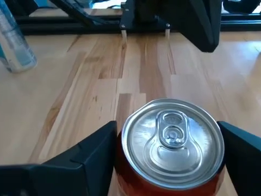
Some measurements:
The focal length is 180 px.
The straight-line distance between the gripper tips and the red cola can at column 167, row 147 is 2.2 cm.
